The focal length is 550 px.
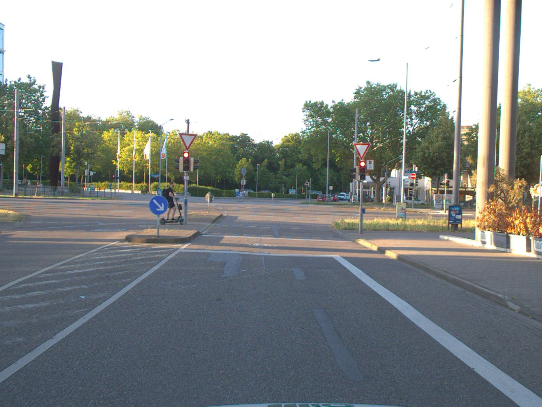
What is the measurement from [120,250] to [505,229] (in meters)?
11.1

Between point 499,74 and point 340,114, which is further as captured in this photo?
point 340,114

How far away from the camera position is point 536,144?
227 ft

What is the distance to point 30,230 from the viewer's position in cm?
2224

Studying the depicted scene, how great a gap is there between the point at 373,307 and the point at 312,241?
1186 cm

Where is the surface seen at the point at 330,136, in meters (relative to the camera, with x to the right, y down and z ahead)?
(8.21, -8.84, 75.69)

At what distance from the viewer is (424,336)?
627 centimetres

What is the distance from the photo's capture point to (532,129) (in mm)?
68956

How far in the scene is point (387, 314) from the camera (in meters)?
7.38

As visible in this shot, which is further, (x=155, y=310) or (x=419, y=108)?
(x=419, y=108)

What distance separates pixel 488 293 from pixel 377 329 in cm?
331

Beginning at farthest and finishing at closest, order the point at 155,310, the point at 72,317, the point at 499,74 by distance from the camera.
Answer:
the point at 499,74, the point at 155,310, the point at 72,317

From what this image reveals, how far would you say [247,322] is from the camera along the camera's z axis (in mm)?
6917

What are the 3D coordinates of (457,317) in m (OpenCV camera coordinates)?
(2.46, 1.44, 7.20)

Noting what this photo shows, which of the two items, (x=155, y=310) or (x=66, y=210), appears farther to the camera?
(x=66, y=210)

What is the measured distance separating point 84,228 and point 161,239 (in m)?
7.69

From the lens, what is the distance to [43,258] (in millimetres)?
12974

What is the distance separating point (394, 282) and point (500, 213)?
787 cm

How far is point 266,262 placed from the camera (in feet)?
43.1

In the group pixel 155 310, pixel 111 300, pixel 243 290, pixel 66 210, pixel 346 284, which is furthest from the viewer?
pixel 66 210

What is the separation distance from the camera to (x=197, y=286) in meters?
9.49

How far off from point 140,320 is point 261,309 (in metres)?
1.72

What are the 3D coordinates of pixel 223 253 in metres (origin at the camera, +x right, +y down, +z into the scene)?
(-1.23, 1.25, 14.32)
